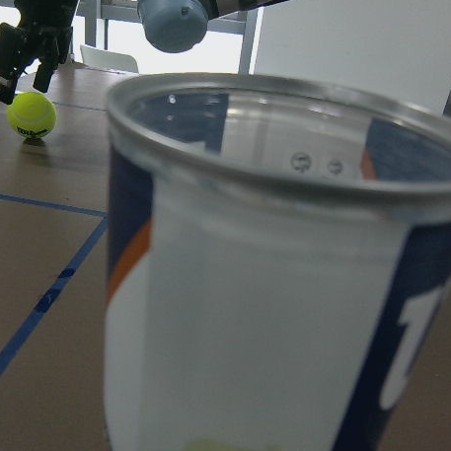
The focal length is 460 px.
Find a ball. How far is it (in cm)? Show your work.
Location: (31, 112)
Edges: (15, 131), (47, 99)
Span in pixels = sqrt((47 - 15)^2 + (131 - 99)^2) = 45 px
Physical span: about 6.5 cm
Depth = focal length * physical span / span in pixels = 460 * 6.5 / 45 = 66.4 cm
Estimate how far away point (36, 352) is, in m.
0.312
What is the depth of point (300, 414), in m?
0.129
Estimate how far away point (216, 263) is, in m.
0.114
